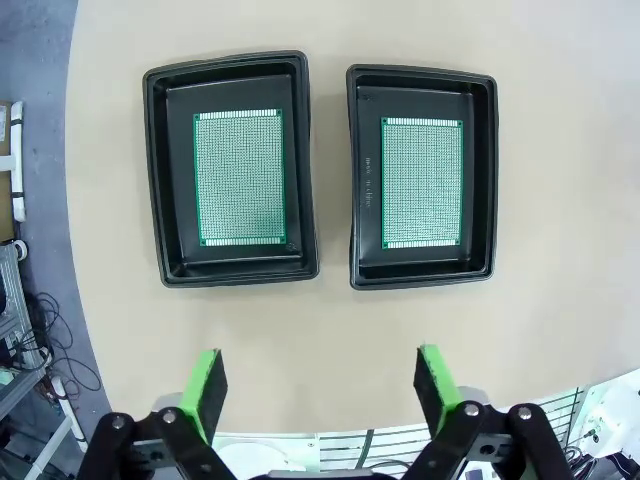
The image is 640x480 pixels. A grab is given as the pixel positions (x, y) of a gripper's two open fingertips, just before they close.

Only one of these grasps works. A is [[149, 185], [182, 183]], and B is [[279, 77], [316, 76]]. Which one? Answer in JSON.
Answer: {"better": "A", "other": "off_balance"}

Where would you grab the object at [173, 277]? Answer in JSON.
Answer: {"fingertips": [[284, 167], [321, 164]]}

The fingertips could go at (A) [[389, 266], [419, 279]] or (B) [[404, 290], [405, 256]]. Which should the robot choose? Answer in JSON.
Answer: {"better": "B", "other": "too_narrow"}

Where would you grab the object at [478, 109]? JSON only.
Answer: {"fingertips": [[338, 179], [369, 178]]}

